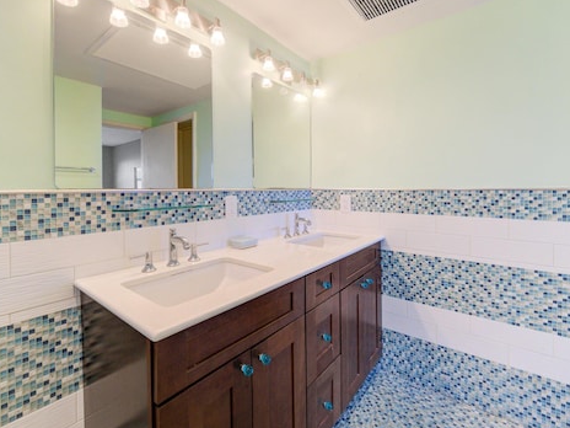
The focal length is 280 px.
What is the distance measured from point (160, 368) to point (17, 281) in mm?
606

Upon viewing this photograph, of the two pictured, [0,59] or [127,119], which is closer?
[0,59]

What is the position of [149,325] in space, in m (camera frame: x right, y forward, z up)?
(-0.34, 0.70, -0.27)

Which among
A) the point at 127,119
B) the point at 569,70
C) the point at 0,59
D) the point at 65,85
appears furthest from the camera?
the point at 569,70

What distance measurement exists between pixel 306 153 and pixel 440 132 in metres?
0.95

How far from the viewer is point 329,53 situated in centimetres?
214

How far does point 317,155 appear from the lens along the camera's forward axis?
2290mm

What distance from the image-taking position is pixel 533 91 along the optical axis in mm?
1487

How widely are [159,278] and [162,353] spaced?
471mm

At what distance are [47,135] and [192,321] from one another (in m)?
0.84

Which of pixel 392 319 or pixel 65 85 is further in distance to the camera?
pixel 392 319

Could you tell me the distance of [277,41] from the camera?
75.2 inches

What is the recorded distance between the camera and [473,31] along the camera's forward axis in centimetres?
163

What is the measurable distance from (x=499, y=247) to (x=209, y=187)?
165 cm

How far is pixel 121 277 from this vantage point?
1.06 metres

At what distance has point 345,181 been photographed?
216 centimetres

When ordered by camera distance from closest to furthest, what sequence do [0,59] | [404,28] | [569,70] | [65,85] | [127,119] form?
[0,59] → [65,85] → [127,119] → [569,70] → [404,28]

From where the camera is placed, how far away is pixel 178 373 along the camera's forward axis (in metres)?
0.74

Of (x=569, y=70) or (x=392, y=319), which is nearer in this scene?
(x=569, y=70)

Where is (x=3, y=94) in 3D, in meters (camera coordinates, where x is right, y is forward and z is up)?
(-0.90, 0.85, 0.38)

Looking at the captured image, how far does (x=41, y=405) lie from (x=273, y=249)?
1.08m

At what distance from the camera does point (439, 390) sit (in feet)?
6.03

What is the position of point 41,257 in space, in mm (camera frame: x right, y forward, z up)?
(-827, 929, -145)
